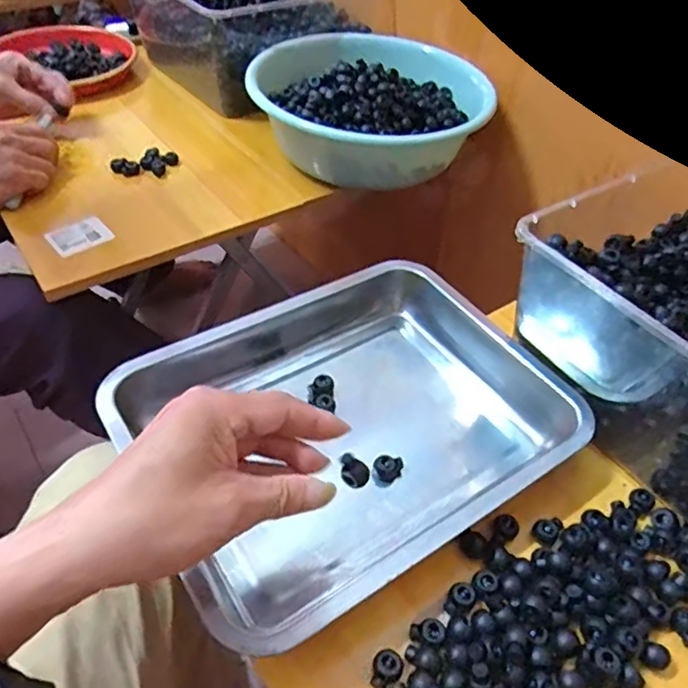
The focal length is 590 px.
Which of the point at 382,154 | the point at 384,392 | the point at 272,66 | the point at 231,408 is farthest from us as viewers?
the point at 272,66

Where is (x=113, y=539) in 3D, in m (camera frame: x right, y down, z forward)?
(-0.097, 0.082, 0.250)

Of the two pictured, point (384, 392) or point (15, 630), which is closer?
point (15, 630)

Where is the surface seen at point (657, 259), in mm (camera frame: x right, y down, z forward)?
(288, -78, 546)

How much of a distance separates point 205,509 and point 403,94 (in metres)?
0.629

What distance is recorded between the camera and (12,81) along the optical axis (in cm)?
74.5

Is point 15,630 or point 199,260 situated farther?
point 199,260

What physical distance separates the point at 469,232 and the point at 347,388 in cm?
50.6

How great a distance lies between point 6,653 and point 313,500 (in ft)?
0.498

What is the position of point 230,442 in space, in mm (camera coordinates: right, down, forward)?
(-54, 47, 284)

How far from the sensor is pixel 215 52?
30.85 inches

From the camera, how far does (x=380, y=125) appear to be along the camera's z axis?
0.705 meters

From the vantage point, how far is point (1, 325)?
601 mm

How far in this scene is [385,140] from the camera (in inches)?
25.91

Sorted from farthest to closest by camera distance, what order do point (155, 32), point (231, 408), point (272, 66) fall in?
point (155, 32)
point (272, 66)
point (231, 408)

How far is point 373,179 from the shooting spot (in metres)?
0.710

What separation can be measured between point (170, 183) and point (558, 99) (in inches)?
19.72

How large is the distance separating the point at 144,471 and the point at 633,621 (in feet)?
1.012

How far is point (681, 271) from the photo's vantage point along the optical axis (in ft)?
1.813

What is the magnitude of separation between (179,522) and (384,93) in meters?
0.618

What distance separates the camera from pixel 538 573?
15.25 inches

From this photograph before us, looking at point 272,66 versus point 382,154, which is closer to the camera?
point 382,154

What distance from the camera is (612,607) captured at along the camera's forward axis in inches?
14.70
